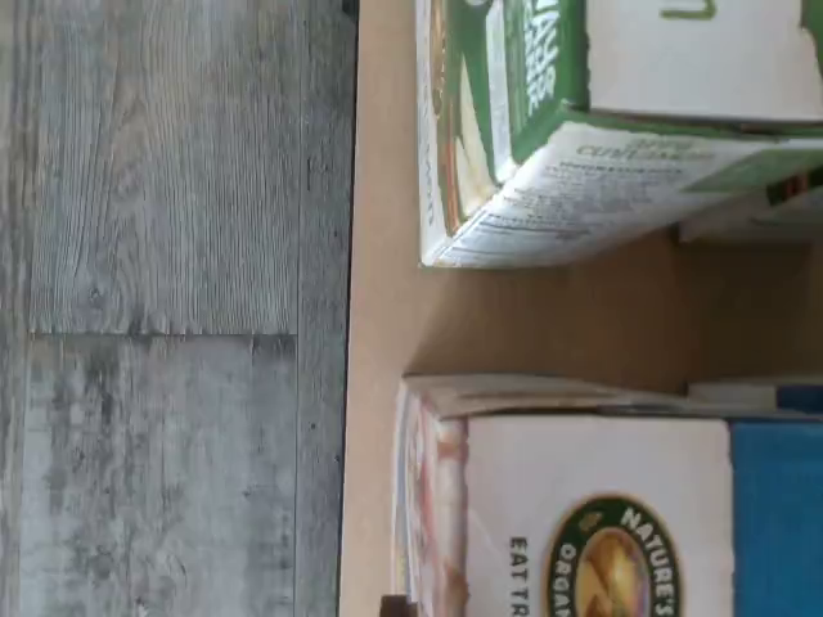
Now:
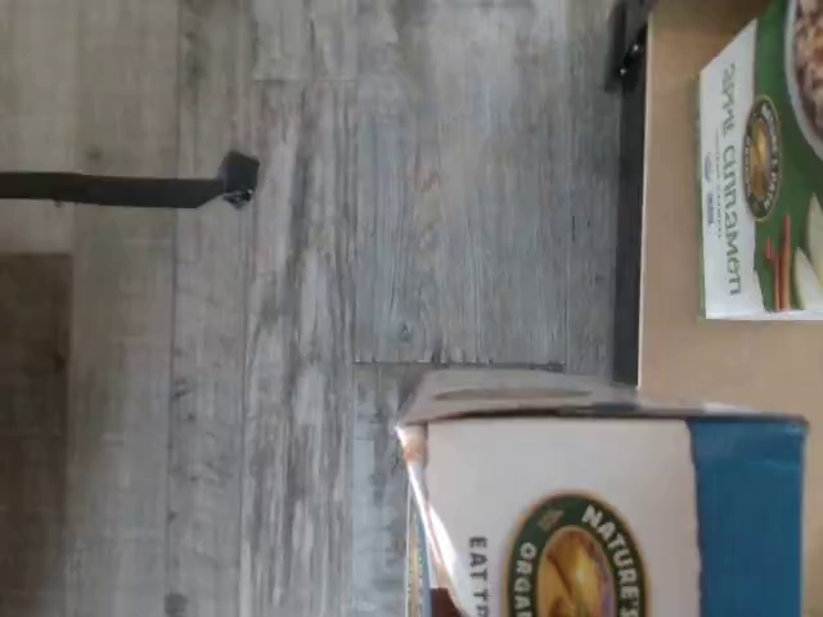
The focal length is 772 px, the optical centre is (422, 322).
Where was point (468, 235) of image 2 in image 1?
[180, 179]
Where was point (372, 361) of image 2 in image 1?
[51, 332]
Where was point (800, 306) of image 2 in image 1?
[462, 214]
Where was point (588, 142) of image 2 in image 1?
[326, 73]
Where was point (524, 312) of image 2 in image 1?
[247, 273]
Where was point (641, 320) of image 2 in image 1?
[351, 270]
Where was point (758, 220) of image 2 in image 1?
[437, 117]
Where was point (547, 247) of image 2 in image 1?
[277, 196]
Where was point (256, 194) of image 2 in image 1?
out of view
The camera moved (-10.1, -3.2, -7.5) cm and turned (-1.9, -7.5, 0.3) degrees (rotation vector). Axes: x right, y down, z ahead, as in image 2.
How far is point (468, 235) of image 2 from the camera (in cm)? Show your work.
In image 1: (180, 179)
Lens distortion: small
Without the rotation = (180, 179) rotated by (1.9, 7.5, -0.3) degrees = (285, 158)
Parallax in x = 285 - 468 = -183 px
Pixels from centre = 285 - 422 = -137 px
Depth = (focal length * move right - pixels from centre * move ahead) / parallax = (772 * (-10.1) - (-137) * (-7.5)) / (-183) = (-7797.2 - 1027.5) / (-183) = -8824.7 / (-183) = 48.2 cm
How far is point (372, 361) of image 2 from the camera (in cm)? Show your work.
In image 1: (51, 332)
Lens distortion: small
Without the rotation = (51, 332) rotated by (1.9, 7.5, -0.3) degrees = (169, 308)
Parallax in x = 169 - 372 = -203 px
Pixels from centre = 169 - 422 = -253 px
Depth = (focal length * move right - pixels from centre * move ahead) / parallax = (772 * (-10.1) - (-253) * (-7.5)) / (-203) = (-7797.2 - 1897.5) / (-203) = -9694.7 / (-203) = 47.8 cm
